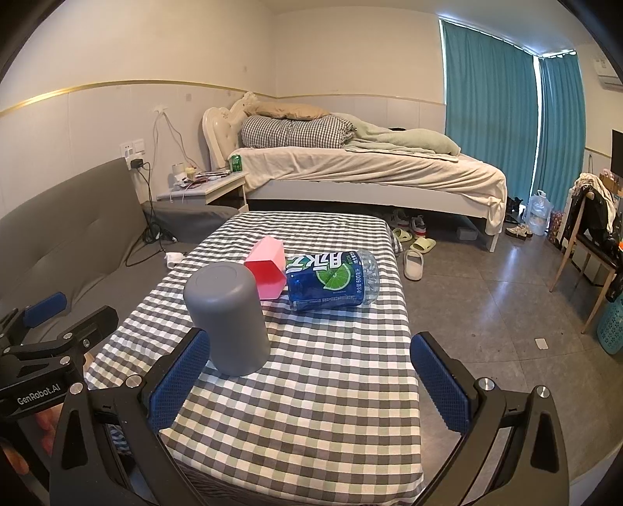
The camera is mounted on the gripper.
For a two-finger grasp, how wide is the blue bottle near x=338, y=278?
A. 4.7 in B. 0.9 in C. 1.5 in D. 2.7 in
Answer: D
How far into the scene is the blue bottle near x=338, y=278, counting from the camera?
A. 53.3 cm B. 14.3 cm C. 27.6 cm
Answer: C
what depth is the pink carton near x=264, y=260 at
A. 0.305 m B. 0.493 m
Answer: A
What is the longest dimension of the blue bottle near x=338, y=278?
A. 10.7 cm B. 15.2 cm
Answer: A
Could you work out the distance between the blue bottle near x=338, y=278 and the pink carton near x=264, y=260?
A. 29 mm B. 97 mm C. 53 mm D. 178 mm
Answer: B
